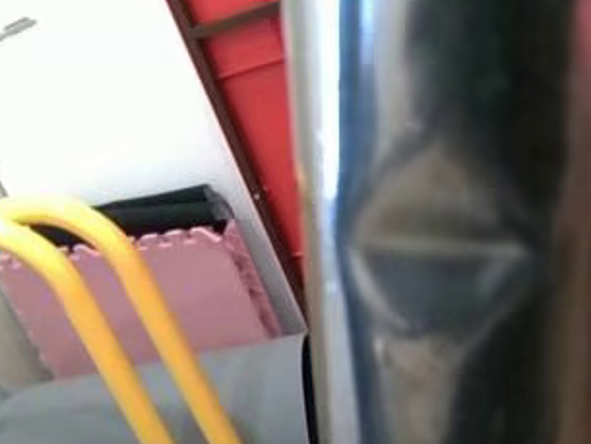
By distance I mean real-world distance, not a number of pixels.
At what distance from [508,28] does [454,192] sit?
0.034 feet

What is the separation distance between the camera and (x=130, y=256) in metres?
0.97

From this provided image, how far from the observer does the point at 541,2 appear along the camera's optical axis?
4.6 cm

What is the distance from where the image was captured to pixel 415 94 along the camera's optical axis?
0.05 meters

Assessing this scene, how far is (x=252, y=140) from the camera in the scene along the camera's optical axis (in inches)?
43.96

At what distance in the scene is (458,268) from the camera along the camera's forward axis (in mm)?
52

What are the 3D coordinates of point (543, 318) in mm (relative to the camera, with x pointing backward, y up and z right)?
(-52, -7, 17)

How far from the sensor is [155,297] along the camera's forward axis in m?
0.99

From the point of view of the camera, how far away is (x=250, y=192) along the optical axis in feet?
3.73

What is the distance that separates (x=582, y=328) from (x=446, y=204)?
0.01m

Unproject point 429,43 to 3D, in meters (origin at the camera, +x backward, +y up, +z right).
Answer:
(-0.048, 0.011, 0.008)

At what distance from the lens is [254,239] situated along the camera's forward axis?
1.27 meters

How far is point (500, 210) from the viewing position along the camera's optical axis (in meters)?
0.05

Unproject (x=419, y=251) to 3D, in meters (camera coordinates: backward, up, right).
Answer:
(-0.052, -0.002, 0.008)

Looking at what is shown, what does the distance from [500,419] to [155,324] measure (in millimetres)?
964

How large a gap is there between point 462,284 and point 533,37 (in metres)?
0.02
